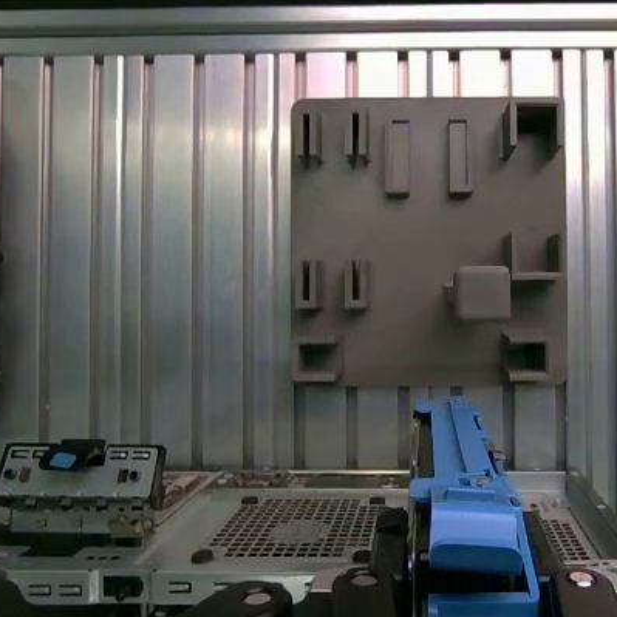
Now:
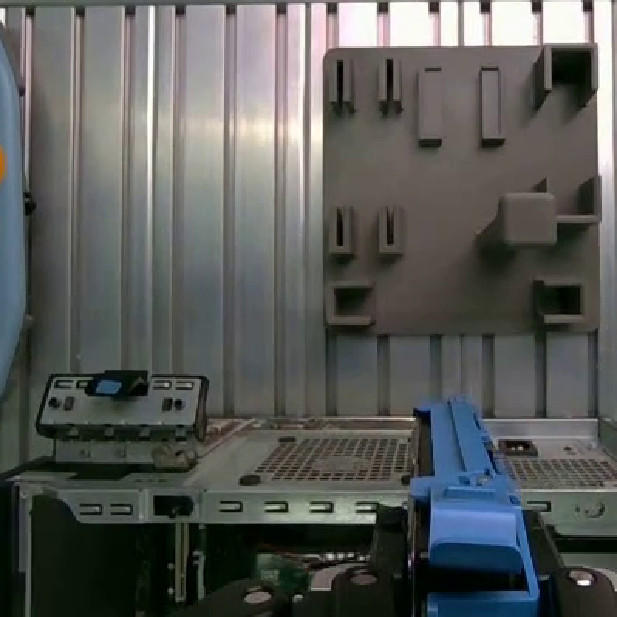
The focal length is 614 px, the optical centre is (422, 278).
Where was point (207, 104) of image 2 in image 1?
[176, 155]
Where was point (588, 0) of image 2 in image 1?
[557, 50]
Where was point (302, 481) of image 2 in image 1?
[253, 559]
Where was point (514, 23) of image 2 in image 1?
[483, 73]
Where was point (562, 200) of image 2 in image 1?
[527, 256]
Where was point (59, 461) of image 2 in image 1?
[15, 531]
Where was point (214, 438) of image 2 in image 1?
[176, 498]
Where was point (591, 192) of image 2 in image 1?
[556, 248]
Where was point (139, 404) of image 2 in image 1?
[95, 475]
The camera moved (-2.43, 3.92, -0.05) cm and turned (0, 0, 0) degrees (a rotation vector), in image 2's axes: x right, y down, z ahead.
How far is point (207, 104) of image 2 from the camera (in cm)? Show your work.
Match in image 1: (176, 155)
Lens distortion: small
With the camera's turn undone = (176, 155) rotated by (0, 0, 0) degrees = (176, 155)
Shift in y = 155 - 104 = 51 px
Pixels from centre = 155 - 278 = -123 px
Depth = (focal length * move down - pixels from centre * move ahead) / shift = (614 * 3.92 - (-123) * (-0.05)) / 51 = (2406.88 - 6.15) / 51 = 2400.73 / 51 = 47.1 cm
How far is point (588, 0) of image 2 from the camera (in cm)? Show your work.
Match in image 1: (557, 50)
Lens distortion: small
With the camera's turn undone = (557, 50) rotated by (0, 0, 0) degrees = (557, 50)
Shift in y = 50 - 0 = 50 px
Pixels from centre = 50 - 278 = -228 px
Depth = (focal length * move down - pixels from centre * move ahead) / shift = (614 * 3.92 - (-228) * (-0.05)) / 50 = (2406.88 - 11.4) / 50 = 2395.48 / 50 = 47.9 cm
